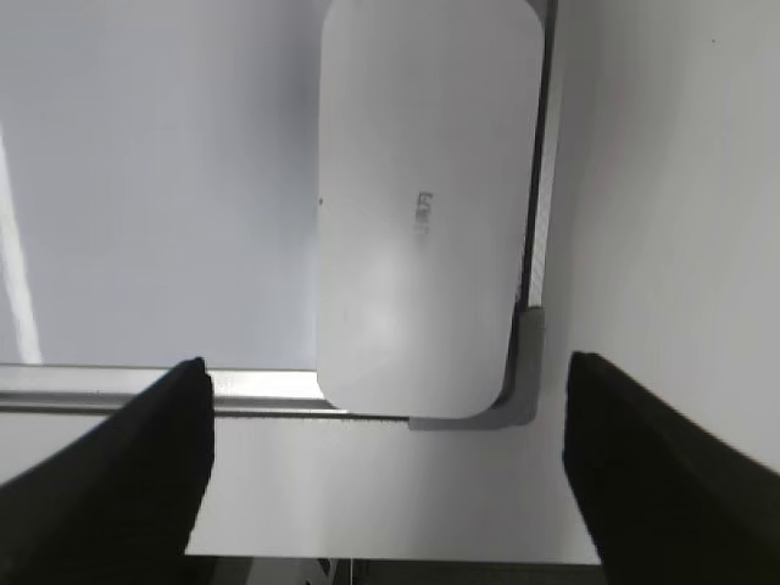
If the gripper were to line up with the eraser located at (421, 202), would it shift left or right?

Right

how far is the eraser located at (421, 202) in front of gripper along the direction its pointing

Around 72mm

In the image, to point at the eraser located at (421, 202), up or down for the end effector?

Up

